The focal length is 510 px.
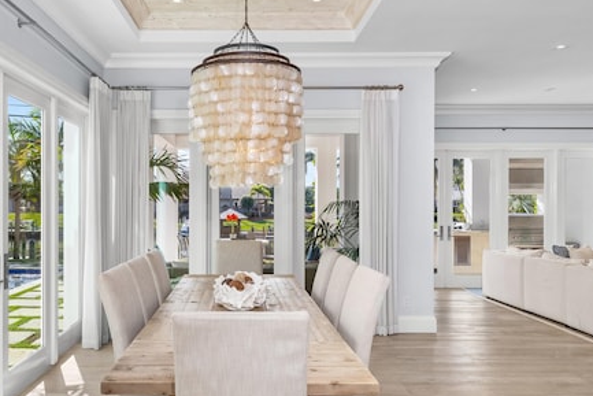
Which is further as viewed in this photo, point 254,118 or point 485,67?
point 485,67

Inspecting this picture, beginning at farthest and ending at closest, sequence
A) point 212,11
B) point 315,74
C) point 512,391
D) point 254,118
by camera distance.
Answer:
point 315,74 > point 212,11 > point 512,391 > point 254,118

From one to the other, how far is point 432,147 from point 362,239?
1.15 metres

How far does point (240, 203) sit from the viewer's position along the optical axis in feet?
17.0

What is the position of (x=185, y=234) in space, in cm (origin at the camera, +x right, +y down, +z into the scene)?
(-116, 38, 521)

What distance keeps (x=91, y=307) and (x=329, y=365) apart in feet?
9.78

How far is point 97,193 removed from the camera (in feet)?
14.3

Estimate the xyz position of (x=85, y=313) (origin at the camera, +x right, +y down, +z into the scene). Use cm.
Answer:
(-184, 100, 427)

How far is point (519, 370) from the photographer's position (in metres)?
4.12

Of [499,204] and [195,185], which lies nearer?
[195,185]

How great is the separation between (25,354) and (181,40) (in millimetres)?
2885

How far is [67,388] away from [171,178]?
2.45m

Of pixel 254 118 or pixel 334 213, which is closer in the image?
pixel 254 118

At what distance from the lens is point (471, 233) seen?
26.8 feet

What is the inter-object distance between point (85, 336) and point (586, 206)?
742cm

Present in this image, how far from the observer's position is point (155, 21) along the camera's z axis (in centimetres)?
444

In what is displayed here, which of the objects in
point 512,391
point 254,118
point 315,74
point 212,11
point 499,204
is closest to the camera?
point 254,118

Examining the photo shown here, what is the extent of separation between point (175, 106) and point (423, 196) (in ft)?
8.61

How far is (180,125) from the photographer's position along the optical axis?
511cm

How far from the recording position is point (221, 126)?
2700 millimetres

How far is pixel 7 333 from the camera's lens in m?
3.09

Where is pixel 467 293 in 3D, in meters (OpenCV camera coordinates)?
(2.40, 1.36, 7.52)

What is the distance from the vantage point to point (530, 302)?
614cm
